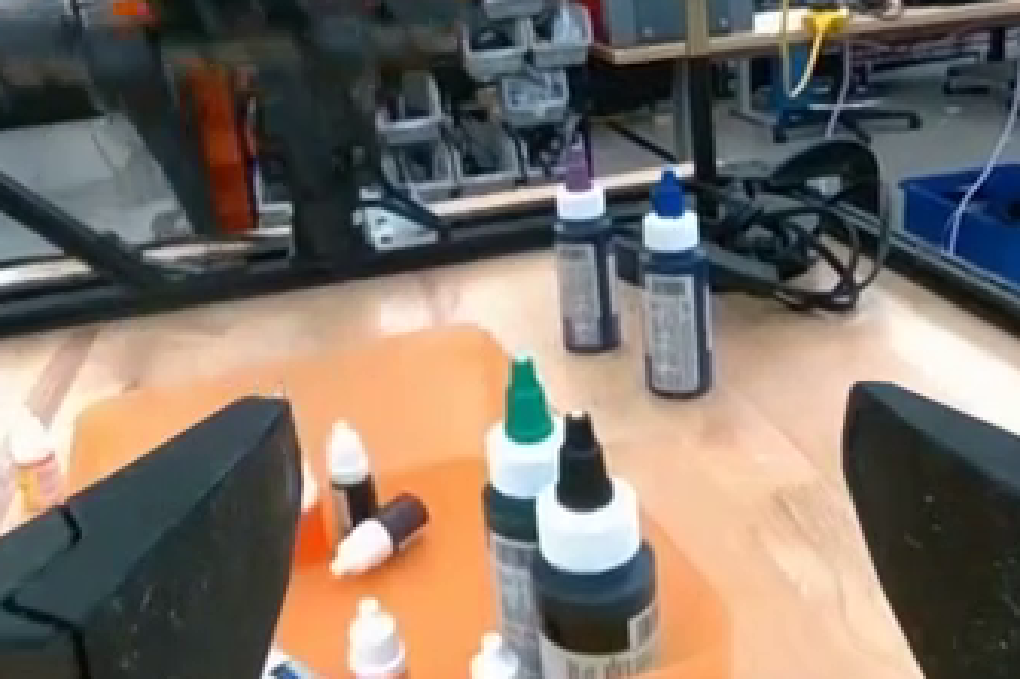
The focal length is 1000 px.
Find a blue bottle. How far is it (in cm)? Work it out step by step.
Location: (677, 306)
Endpoints: (677, 178), (677, 397)
Span in pixels = 397 - 178 = 219 px
True span ≈ 11.4 cm
Distance = focal length · true span / span in pixels = 1000 · 11.4 / 219 = 52.1 cm
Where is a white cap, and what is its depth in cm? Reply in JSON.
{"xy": [372, 628], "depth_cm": 29.9}
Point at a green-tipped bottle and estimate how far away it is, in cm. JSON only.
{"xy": [522, 443], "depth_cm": 27.5}
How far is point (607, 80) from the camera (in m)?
2.65
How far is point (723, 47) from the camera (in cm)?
218.7
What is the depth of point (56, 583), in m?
0.06
